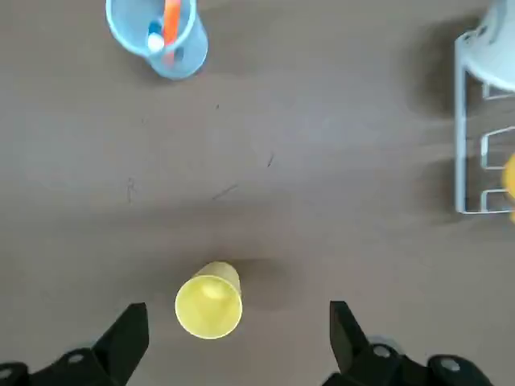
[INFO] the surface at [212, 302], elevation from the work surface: 2.7 cm
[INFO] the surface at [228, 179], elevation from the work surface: 0.0 cm
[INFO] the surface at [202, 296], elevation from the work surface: 2.8 cm
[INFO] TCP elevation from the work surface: 26.7 cm
